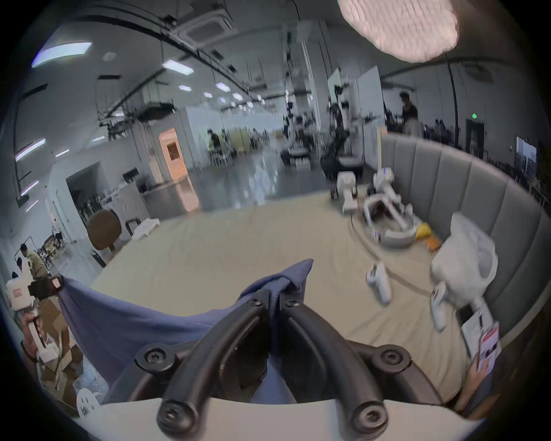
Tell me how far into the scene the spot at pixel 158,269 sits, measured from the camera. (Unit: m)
0.65 meters.
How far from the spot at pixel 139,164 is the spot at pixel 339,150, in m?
7.92 meters.
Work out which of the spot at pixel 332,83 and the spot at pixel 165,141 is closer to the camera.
The spot at pixel 332,83.
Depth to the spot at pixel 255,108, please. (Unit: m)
5.90 meters.
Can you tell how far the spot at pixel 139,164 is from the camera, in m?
5.37 meters.
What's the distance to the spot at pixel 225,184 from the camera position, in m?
3.69 meters.
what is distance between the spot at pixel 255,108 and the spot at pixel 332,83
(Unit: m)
4.08 meters.
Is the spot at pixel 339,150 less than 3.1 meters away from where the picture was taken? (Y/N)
Y.
